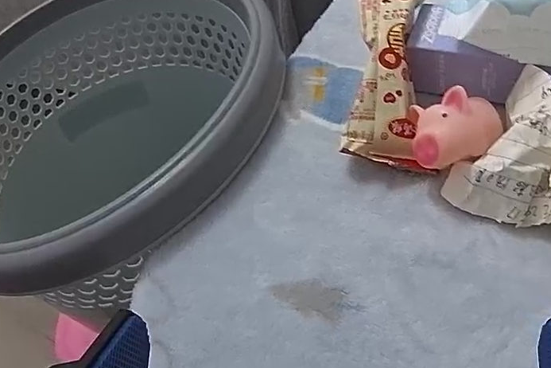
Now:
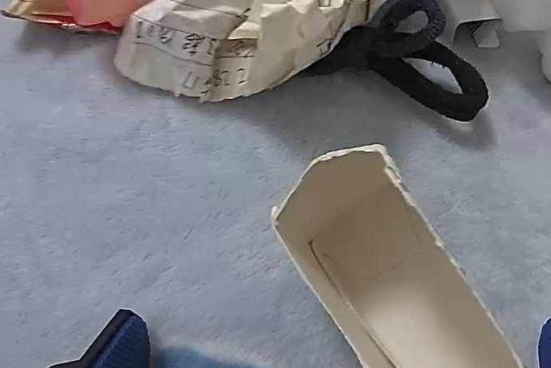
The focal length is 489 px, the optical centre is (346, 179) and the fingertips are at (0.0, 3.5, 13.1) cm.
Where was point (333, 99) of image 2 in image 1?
out of view
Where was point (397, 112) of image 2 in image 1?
out of view
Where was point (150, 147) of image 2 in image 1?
[486, 258]
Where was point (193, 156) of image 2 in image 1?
[517, 264]
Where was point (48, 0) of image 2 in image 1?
[384, 144]
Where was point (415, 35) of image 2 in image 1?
out of view
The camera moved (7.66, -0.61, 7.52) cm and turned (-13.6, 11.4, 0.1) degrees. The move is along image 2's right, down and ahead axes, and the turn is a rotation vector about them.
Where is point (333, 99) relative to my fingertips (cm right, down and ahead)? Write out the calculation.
Match in image 1: out of view, so can't triangulate
Depth ≈ 15.2 cm
Right of the camera = (x − centre x) × depth ÷ focal length = (333 − 346) × 15.2 ÷ 489 = -0.4 cm
Down from the camera = (y − centre y) × depth ÷ focal length = (99 − 179) × 15.2 ÷ 489 = -2.5 cm
Offset = (right, down, depth) − fingertips = (-0.4, -2.5, 15.2) − (0.0, 3.5, 13.1) = (-0.4, -6.0, 2.1) cm
Between the fingers? no
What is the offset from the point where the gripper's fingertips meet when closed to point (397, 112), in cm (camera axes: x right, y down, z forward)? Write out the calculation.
Match in image 1: out of view, so can't triangulate
Depth ≈ 15.3 cm
Right of the camera = (x − centre x) × depth ÷ focal length = (397 − 346) × 15.3 ÷ 489 = 1.6 cm
Down from the camera = (y − centre y) × depth ÷ focal length = (112 − 179) × 15.3 ÷ 489 = -2.1 cm
Offset = (right, down, depth) − fingertips = (1.6, -2.1, 15.3) − (0.0, 3.5, 13.1) = (1.6, -5.6, 2.2) cm
Between the fingers? no
